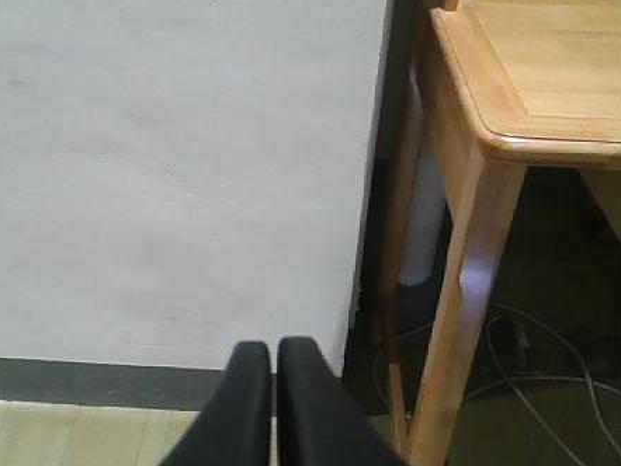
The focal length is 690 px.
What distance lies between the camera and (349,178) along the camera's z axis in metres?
0.938

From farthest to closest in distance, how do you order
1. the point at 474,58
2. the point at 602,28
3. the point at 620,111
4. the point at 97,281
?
1. the point at 97,281
2. the point at 602,28
3. the point at 474,58
4. the point at 620,111

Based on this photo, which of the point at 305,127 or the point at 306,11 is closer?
the point at 306,11

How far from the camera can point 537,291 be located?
156.3 centimetres

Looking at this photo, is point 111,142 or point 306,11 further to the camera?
point 111,142

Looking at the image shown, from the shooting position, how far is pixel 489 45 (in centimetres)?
72.3

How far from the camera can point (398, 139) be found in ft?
3.727

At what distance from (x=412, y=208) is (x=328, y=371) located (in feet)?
3.897

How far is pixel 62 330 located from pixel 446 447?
63.3 cm

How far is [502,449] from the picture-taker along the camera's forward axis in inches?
48.55

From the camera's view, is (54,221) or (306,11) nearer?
(306,11)

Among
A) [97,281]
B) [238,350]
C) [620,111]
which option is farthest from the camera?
[97,281]

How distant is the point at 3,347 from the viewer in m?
1.144

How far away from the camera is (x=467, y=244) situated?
0.661 metres

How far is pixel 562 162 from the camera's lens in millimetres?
560

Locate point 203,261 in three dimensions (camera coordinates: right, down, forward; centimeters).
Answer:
(-16.0, 4.3, 103.1)

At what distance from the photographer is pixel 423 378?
31.84 inches

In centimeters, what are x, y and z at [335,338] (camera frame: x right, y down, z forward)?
(3.9, 17.0, 112.8)

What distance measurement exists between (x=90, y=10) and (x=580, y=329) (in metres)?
1.148

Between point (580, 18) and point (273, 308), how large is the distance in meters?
0.585

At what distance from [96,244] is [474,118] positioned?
619 millimetres

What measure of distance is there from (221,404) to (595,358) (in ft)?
4.764

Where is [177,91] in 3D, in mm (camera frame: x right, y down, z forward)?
(-166, -177, 861)
